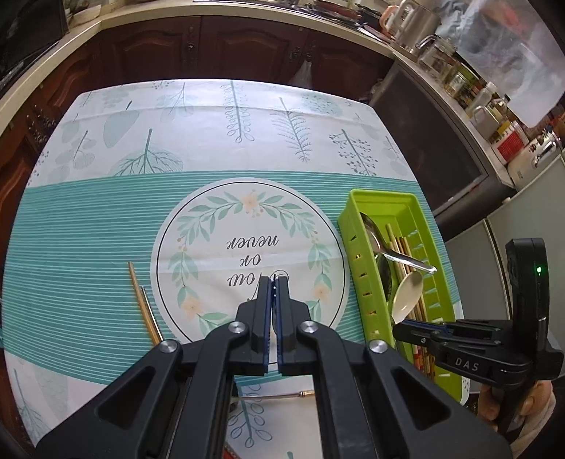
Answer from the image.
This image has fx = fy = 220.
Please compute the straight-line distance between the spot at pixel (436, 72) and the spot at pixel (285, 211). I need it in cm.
94.6 centimeters.
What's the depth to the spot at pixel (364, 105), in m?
0.446 meters.
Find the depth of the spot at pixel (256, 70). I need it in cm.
64.8 centimeters.
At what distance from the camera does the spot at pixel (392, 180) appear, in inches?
13.3 inches.
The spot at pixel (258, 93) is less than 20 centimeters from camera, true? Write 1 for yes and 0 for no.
0
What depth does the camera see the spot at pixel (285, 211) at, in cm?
25.1 centimeters.
